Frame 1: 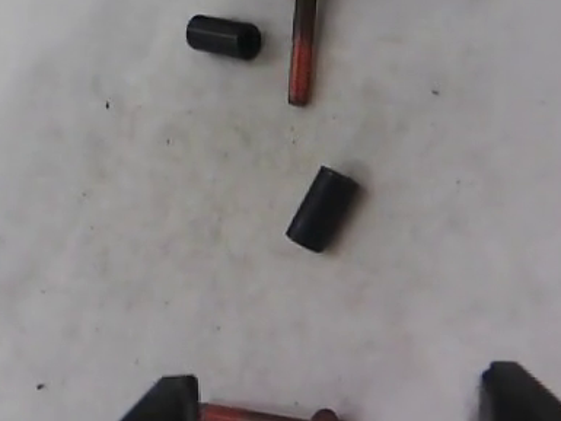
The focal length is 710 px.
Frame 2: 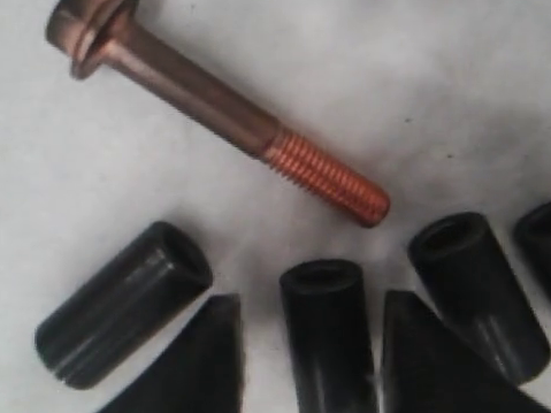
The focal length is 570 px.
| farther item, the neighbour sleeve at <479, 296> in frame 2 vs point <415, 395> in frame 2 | The neighbour sleeve at <479, 296> in frame 2 |
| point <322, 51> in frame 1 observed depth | 12.5 inches |
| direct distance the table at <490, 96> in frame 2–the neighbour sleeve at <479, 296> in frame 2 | 1.6 inches |
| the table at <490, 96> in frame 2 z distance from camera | 4.6 inches |
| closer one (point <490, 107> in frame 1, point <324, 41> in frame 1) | Point <490, 107> in frame 1 |
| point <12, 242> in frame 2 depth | 4.9 inches |
